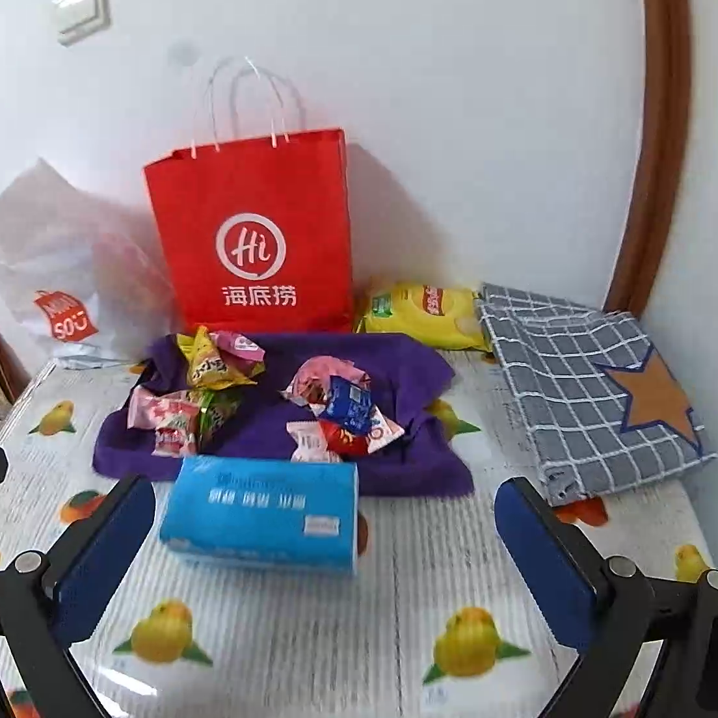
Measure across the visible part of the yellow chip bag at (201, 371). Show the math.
Real size ≈ 4.5 cm
Endpoints: (188, 384), (220, 355)
Apparent size = sqrt((220 - 188)^2 + (384 - 355)^2) = 43 px
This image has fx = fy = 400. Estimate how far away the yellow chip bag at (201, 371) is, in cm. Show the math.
Depth = focal length * real size / apparent size = 400 * 4.5 / 43 = 41.9 cm
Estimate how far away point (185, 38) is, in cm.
35.7
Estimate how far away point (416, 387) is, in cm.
43.1
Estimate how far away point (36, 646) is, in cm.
4.1
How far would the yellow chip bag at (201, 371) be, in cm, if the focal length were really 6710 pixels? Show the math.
Depth = focal length * real size / apparent size = 6710 * 4.5 / 43 = 702.2 cm
